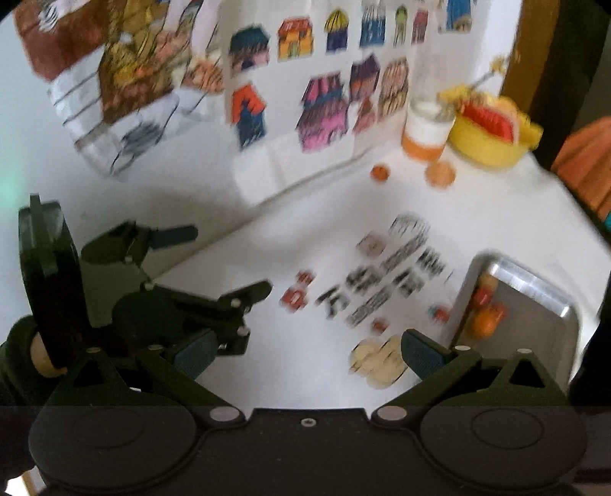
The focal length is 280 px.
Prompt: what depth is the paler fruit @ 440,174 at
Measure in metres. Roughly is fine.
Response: 0.40 metres.

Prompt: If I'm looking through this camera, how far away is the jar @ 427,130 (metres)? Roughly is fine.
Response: 0.40 metres.

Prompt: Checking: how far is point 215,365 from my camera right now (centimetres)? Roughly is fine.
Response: 30 centimetres.

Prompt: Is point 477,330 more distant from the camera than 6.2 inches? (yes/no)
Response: Yes.

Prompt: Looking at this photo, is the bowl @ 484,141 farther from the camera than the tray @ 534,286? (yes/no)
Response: Yes.

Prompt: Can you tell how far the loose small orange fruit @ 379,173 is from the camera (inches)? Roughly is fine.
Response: 17 inches.

